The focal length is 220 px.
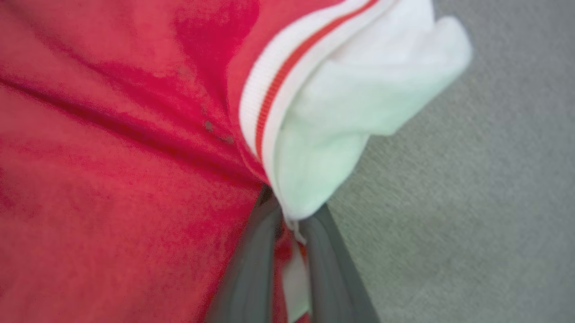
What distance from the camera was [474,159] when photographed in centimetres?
11.8

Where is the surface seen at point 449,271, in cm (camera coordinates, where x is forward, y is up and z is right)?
(12.4, -6.6, 9.6)

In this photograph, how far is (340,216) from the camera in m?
0.11

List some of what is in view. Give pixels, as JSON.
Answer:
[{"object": "garment", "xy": [112, 157]}]

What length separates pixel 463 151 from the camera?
4.59 inches

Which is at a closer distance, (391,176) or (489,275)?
(391,176)

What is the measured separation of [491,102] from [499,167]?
3.8 cm

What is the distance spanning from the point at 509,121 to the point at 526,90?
2.3cm

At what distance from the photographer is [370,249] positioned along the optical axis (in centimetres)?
11.3

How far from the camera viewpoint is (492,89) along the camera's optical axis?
0.12m

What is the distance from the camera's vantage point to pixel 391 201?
0.366ft

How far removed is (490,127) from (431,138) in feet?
0.14

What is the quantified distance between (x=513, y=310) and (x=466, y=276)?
0.205ft

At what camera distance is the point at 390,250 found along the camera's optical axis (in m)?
0.12

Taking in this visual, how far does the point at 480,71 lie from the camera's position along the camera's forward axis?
11.5 centimetres

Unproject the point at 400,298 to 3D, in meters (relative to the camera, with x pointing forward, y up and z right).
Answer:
(0.121, -0.079, 0.064)
